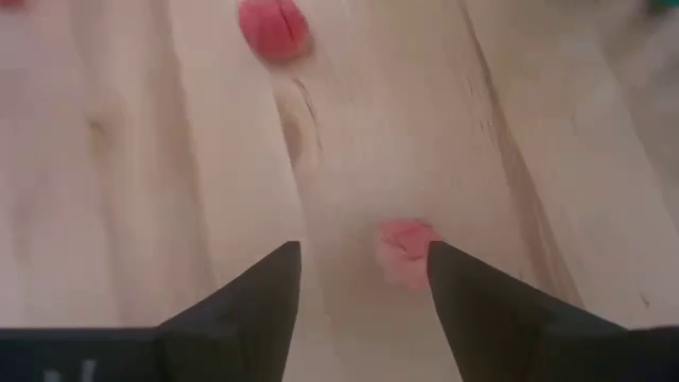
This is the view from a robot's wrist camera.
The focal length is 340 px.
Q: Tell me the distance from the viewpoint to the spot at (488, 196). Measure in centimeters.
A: 13.8 centimeters
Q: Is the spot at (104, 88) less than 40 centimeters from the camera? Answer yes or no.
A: yes
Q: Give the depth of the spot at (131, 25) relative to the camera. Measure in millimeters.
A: 168 millimeters
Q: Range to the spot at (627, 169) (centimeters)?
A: 13.3 centimeters
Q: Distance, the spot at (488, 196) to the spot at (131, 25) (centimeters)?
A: 18.6 centimeters
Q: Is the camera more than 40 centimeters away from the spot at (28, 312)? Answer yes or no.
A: no
